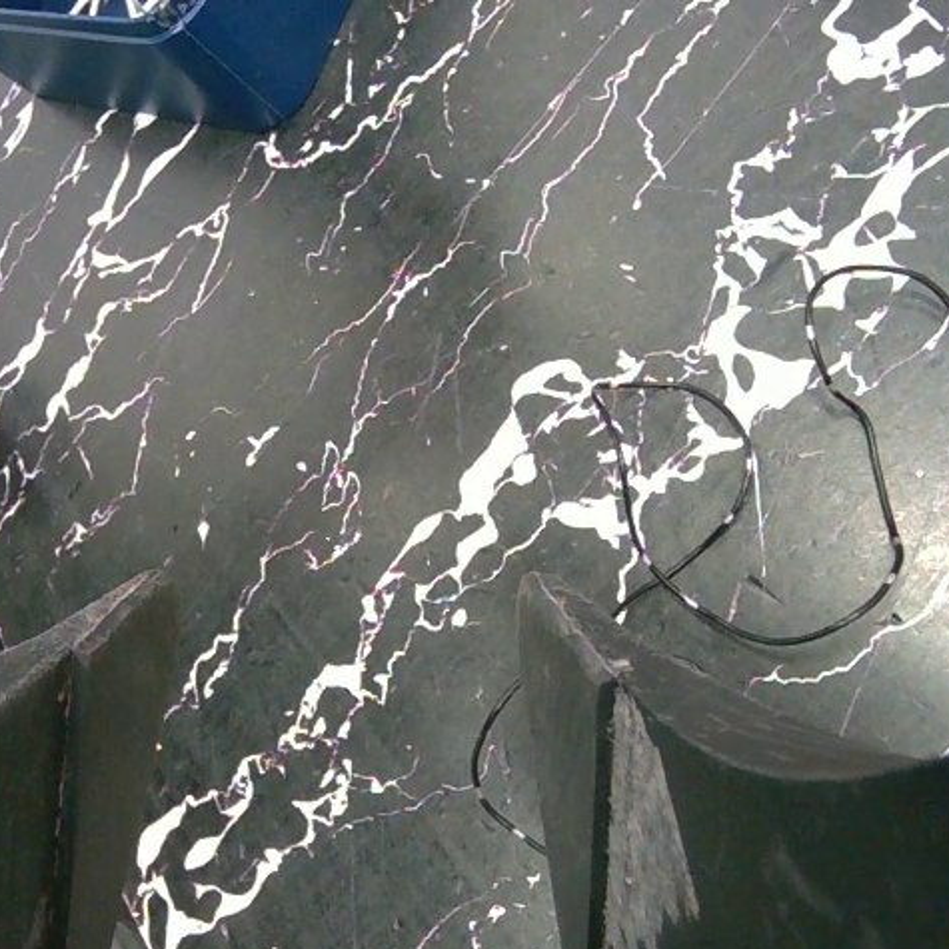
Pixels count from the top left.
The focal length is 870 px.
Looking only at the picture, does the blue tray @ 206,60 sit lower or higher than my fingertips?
higher
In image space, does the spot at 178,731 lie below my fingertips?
yes
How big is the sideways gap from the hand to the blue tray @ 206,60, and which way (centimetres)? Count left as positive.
+4.7
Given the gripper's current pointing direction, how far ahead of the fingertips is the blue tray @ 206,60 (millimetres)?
199
